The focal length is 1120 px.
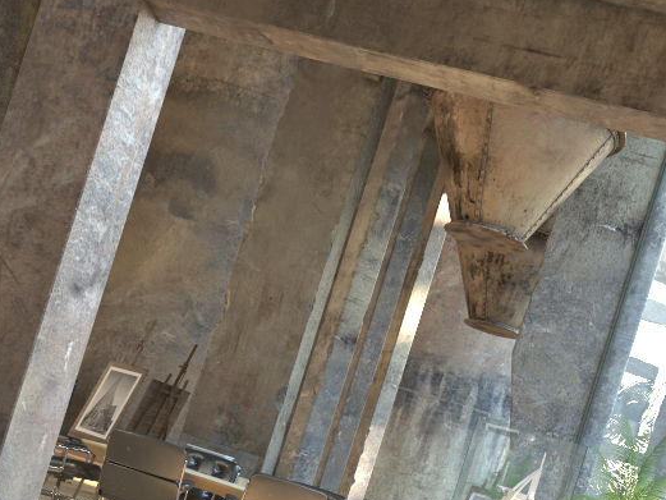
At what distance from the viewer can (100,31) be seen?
6894mm

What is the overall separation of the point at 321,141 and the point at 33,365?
785cm

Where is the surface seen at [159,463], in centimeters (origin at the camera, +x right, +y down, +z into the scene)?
(-132, 159, 834)

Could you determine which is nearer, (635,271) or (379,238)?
(379,238)

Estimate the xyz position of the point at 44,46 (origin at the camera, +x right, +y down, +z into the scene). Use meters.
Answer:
(-1.70, -1.17, 6.93)

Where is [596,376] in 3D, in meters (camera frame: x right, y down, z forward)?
(2.86, 1.36, 12.25)

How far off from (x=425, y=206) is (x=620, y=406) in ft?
97.1

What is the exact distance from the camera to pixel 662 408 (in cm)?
4467

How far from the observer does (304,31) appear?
668 centimetres

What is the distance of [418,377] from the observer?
19.6 m

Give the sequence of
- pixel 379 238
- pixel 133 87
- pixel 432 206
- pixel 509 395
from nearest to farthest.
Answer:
1. pixel 133 87
2. pixel 379 238
3. pixel 432 206
4. pixel 509 395

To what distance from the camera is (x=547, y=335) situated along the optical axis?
40.9 ft

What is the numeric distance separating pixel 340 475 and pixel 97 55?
833cm

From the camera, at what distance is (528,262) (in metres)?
15.1

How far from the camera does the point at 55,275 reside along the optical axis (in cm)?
657

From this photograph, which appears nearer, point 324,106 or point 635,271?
point 324,106

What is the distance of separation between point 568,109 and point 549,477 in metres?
54.2

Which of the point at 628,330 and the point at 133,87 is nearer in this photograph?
the point at 133,87

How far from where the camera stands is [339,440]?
553 inches

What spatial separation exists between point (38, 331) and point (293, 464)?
6.07m

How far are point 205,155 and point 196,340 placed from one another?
339 centimetres

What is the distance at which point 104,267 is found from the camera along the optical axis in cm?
719

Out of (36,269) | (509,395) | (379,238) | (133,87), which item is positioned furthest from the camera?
(509,395)
